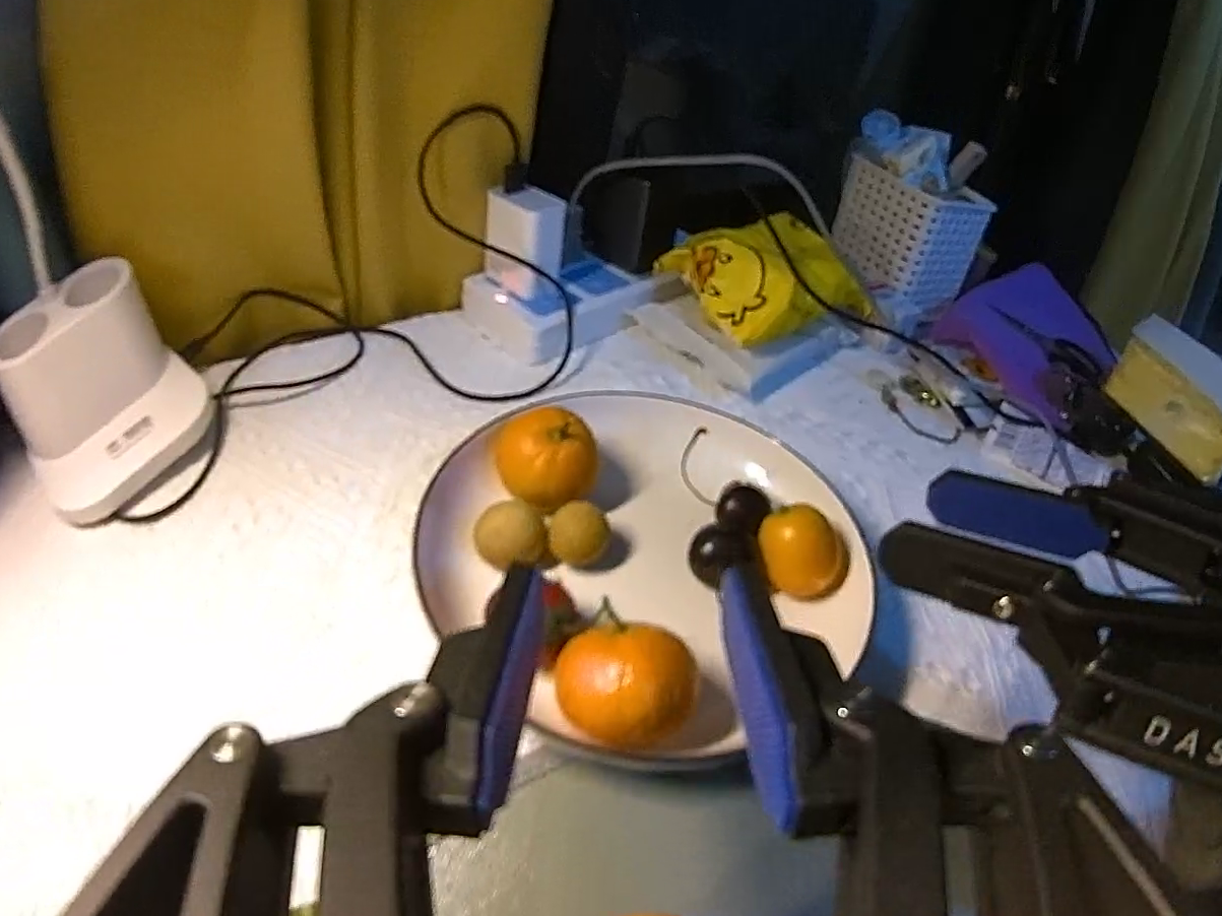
the yellowish fruit at column 578, row 532 grasp width: 0.023 metres
true distance the white plate at column 645, row 578 to the yellowish fruit at column 578, row 532: 0.036 metres
